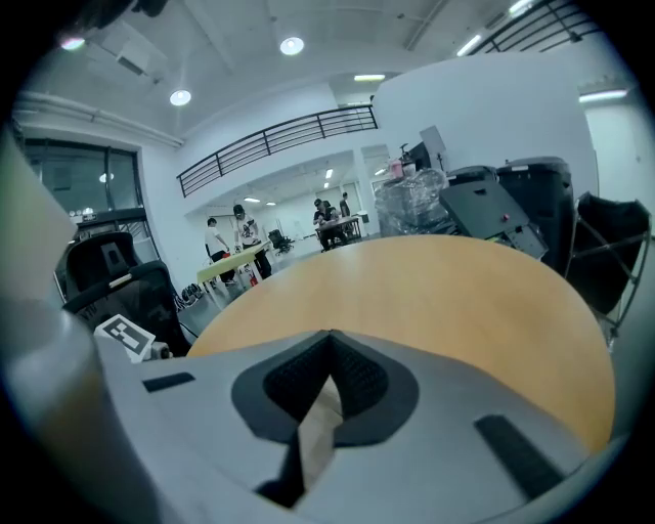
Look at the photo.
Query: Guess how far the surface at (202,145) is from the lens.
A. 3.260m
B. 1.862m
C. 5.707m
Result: A
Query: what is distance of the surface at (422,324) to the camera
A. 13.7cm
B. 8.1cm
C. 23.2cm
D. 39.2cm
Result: C
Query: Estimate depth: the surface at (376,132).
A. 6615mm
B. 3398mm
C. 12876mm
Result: B
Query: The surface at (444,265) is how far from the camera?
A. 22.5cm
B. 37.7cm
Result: B
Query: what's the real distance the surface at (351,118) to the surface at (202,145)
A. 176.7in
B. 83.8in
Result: A
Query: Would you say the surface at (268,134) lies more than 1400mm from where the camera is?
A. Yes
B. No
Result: A
